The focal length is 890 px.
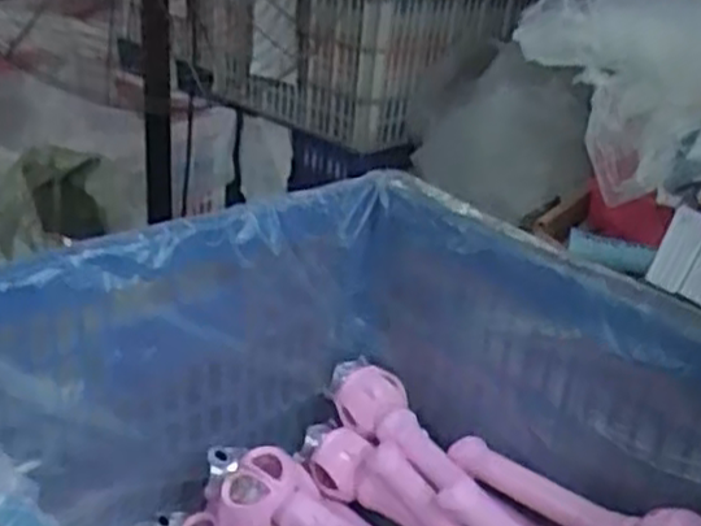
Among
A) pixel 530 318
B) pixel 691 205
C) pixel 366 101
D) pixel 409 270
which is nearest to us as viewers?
pixel 691 205

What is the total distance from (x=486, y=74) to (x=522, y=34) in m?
1.04

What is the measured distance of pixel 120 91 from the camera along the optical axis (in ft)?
7.92

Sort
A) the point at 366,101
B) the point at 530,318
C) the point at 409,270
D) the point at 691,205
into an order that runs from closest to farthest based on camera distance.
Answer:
the point at 691,205
the point at 530,318
the point at 409,270
the point at 366,101

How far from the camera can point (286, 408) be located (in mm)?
1108

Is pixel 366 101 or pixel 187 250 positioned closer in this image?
pixel 187 250

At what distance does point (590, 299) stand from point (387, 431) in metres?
0.32

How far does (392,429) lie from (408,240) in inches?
9.09

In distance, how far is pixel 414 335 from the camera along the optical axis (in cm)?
109.1

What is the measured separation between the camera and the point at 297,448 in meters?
1.15

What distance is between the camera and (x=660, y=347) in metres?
0.86

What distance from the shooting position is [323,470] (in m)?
1.08

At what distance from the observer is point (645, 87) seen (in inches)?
35.07

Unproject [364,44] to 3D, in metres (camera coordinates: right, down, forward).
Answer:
(0.030, -0.461, 1.889)

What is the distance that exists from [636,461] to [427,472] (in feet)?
0.79

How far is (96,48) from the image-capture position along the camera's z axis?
8.017 ft

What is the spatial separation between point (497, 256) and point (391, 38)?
3.570 ft

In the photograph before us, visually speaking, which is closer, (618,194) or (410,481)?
(618,194)

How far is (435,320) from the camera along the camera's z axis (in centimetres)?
106.3

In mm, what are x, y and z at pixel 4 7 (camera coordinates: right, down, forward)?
(-884, -656, 2366)

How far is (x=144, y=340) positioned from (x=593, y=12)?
56.1cm

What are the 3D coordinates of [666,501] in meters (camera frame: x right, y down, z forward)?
(0.315, 0.238, 0.868)

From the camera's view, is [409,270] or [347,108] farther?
[347,108]
